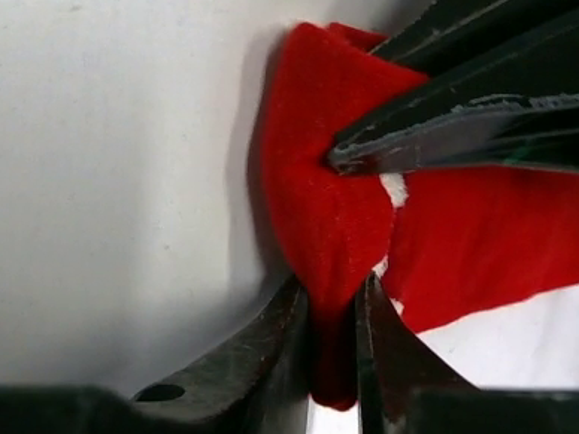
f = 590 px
The point at 32,84 is how far from the camera? Report lengths in millimeters.
Answer:
103 mm
The point at 566,102 is how far from the camera? Report lengths in millimeters.
Answer:
103 mm
The point at 96,84 is how far from the camera? Report lengths in millimeters.
Answer:
109 mm
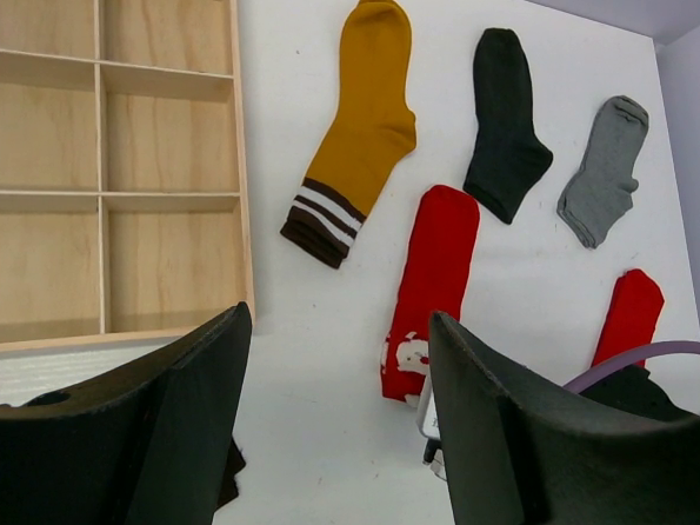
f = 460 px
The point at 258,127 is how far from the camera? Report lengths in millimeters.
Answer:
463 mm
The point at 441,191 is how far from the camera? Report lengths in millimeters.
Answer:
524 mm
The point at 697,27 is how far from the camera? Report lengths in millimeters.
Answer:
716 mm
